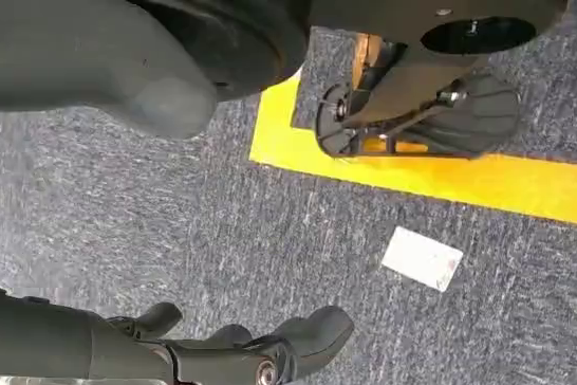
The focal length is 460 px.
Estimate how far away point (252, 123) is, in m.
0.690
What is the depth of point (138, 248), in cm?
84.6
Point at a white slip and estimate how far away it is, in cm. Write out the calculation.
Position in the image: (424, 258)
Endpoints: (413, 279), (430, 238)
Size in pixels = √((430 - 413)² + (279 - 238)²) = 44 px
Actual size ≈ 5.5 cm
Distance = focal length × actual size / size in pixels = 460 × 5.5 / 44 = 57.5 cm
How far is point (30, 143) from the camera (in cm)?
101.2
